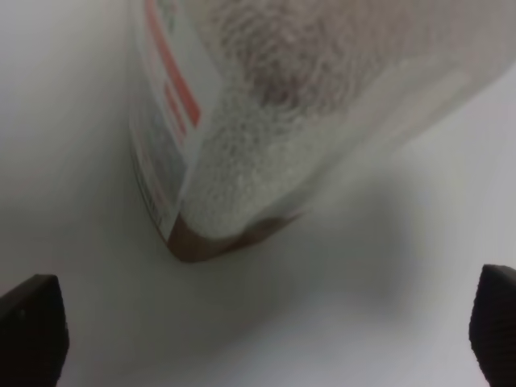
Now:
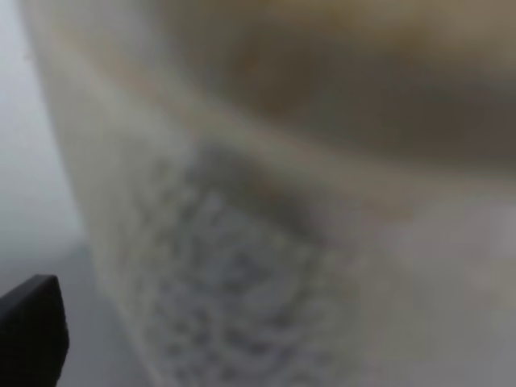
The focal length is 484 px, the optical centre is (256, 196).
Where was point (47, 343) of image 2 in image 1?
on the gripper
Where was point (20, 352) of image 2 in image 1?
on the gripper
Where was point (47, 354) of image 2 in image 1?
on the gripper
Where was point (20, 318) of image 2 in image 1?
on the gripper
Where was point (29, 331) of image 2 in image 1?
on the gripper
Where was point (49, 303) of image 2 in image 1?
on the gripper
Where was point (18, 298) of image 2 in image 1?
on the gripper
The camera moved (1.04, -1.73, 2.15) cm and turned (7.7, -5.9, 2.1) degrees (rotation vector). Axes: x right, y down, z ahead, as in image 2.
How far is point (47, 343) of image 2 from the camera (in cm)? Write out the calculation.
Same point in image 1: it moves with the camera, so can't triangulate
Depth by eye ≈ 10.8 cm
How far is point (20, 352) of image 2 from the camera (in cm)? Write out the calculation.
Same point in image 1: it moves with the camera, so can't triangulate
Depth by eye ≈ 9.7 cm
